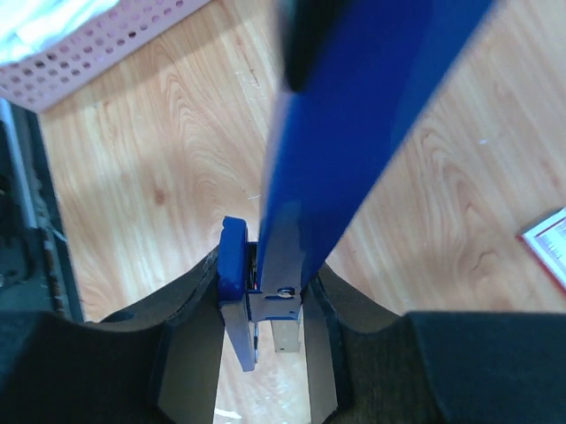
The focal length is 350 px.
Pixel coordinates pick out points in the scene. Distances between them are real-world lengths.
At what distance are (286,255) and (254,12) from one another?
1.144ft

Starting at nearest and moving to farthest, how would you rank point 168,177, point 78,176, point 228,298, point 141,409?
1. point 141,409
2. point 228,298
3. point 168,177
4. point 78,176

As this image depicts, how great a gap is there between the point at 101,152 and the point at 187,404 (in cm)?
35.8

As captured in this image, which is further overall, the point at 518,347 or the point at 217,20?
the point at 217,20

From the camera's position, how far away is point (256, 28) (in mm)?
357

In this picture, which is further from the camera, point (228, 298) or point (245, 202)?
point (245, 202)

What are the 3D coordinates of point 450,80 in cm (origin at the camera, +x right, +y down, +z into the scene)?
(15.3, -11.6, 30.7)

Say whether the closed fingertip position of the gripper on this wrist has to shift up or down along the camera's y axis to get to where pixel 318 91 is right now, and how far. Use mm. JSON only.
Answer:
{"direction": "up", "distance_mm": 36}

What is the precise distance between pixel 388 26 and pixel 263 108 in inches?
12.32

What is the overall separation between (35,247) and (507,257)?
0.456 metres

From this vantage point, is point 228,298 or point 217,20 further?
point 217,20

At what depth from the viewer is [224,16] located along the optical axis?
36.8 cm

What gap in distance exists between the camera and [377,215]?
0.302 meters

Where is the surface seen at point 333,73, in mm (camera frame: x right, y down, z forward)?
(7, -18, 45)

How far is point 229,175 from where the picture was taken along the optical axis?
0.337m

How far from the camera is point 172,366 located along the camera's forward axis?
0.065 m

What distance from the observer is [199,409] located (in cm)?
8.9

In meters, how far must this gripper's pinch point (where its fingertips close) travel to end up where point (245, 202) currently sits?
0.183

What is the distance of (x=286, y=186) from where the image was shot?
6.6cm

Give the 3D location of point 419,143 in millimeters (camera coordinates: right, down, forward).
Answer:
(123, -59, 304)

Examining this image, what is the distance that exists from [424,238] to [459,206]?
0.039 metres

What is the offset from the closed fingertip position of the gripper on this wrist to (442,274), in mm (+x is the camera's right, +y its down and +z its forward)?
(141, 34, 134)

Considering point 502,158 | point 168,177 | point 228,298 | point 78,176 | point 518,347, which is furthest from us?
point 78,176

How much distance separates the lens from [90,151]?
0.375 m

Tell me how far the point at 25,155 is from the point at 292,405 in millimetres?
394

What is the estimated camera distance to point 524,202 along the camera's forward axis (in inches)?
10.97

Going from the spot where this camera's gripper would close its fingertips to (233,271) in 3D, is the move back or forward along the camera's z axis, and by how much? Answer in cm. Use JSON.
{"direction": "back", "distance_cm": 3.9}
